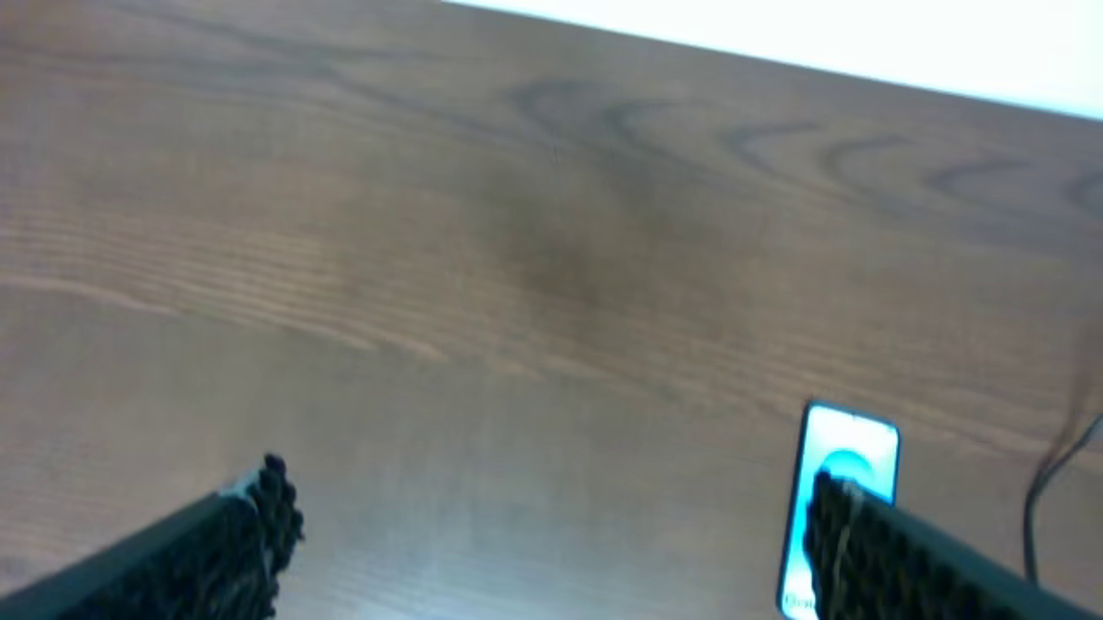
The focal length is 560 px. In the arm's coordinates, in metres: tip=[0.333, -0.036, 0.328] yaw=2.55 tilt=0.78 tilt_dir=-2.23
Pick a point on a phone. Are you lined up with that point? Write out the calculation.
Phone: pixel (848, 446)
Spot straight below the gripper: (518, 497)
Gap right in the image: about 0.254 m
Gap up in the image: about 0.040 m
Image right, in the arm's axes = (cos(yaw), sin(yaw)) = (cos(2.55), sin(2.55)) = (-0.830, 0.558)
Image up, in the arm's axes = (-sin(yaw), cos(yaw)) = (-0.558, -0.830)
Move = gap right * image right + gap up * image up = 0.254 * (-0.830, 0.558) + 0.040 * (-0.558, -0.830) = (-0.233, 0.109) m
Target = tip + move = (0.333, -0.036) + (-0.233, 0.109) = (0.100, 0.073) m
Distance to move = sqrt((-0.233)^2 + 0.109^2) = 0.257 m
Lined up (within 0.02 m)? 0.257 >= 0.02, so no
